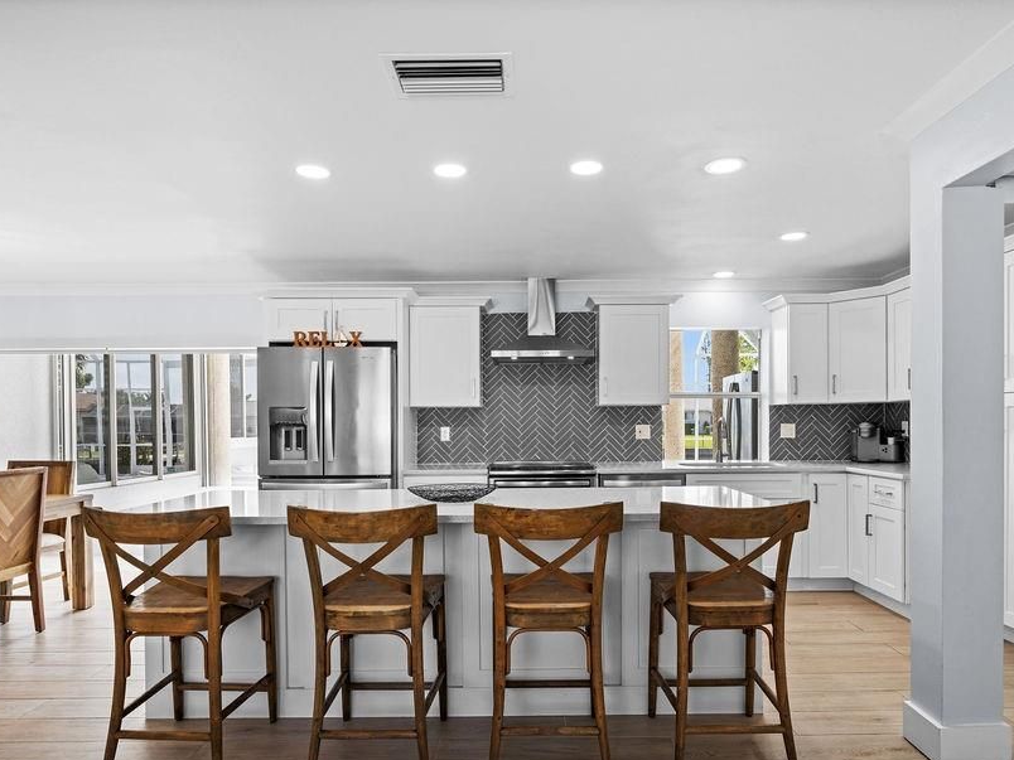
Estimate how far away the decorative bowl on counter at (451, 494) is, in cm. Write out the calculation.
Edges: (407, 489), (496, 488)
True size: about 40.7 cm
Size in pixels = sqrt((496 - 407)^2 + (489 - 488)^2) = 89 px
Focal length: about 690 px
Distance from the camera = focal length * true size / size in pixels = 690 * 40.7 / 89 = 315.5 cm
